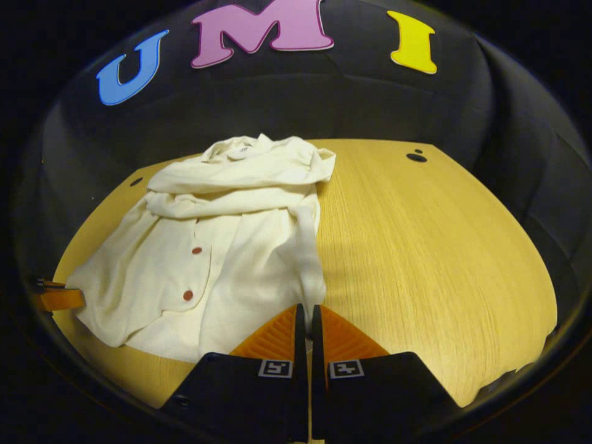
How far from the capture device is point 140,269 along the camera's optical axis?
227 millimetres

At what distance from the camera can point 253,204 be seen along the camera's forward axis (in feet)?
0.986

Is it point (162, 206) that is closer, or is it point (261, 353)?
point (261, 353)

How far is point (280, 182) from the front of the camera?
0.311 meters

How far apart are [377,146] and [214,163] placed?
0.436 m

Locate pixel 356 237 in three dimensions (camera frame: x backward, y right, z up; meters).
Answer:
(-0.255, 0.081, -0.023)

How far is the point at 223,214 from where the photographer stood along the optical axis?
0.307m

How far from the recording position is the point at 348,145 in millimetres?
495

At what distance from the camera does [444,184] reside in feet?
1.072

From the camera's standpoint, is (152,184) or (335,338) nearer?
(335,338)

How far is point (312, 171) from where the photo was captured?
31.9 centimetres

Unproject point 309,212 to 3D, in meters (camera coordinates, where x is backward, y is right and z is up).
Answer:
(-0.271, 0.019, 0.015)

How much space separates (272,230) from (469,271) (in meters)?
0.282

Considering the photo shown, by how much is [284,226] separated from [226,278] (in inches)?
4.40

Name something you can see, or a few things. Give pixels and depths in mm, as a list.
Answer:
- tabletop [433, 246]: 223 mm

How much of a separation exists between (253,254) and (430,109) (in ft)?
2.133

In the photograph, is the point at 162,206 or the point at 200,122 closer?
the point at 162,206

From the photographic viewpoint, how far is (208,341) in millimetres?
146
